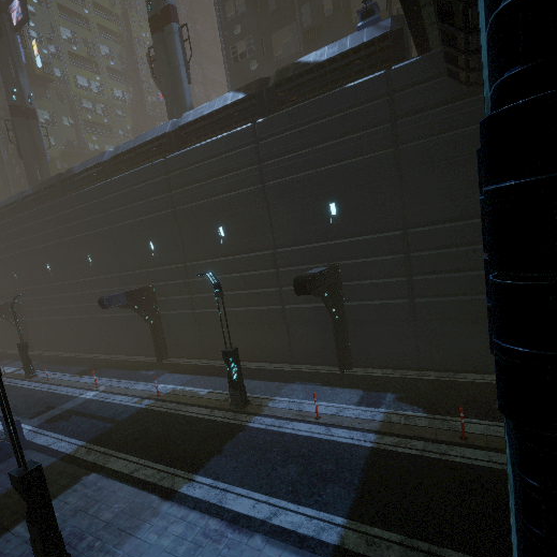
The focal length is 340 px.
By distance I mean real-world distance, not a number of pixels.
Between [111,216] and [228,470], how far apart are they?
60.2 feet

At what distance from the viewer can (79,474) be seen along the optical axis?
10.4 meters

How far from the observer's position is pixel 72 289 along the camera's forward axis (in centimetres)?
2568

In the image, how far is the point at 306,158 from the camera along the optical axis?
15446 millimetres

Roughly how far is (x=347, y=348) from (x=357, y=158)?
26.8 ft

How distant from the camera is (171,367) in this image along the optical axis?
19901 millimetres

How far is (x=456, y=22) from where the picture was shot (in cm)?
820

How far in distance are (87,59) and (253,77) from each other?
129 ft

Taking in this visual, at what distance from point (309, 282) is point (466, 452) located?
6.83 metres

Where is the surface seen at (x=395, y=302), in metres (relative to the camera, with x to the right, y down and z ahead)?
(4.85, 1.03, 14.71)

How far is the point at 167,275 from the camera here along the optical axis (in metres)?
20.6

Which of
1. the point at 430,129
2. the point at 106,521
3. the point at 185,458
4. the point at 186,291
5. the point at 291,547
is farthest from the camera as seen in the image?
the point at 186,291

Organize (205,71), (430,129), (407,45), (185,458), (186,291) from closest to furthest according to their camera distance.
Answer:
(185,458) → (430,129) → (407,45) → (186,291) → (205,71)

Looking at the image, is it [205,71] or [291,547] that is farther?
[205,71]

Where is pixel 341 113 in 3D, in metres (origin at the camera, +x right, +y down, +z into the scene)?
(2.52, -6.68, 14.55)

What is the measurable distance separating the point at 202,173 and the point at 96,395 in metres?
12.9

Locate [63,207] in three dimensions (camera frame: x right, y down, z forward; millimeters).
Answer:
(-15655, -5114, 24286)

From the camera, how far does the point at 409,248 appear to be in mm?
14155

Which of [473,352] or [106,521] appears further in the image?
[473,352]

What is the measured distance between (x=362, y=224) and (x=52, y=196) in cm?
2400

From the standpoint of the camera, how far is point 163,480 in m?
9.64

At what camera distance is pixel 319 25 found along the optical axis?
23.6 m
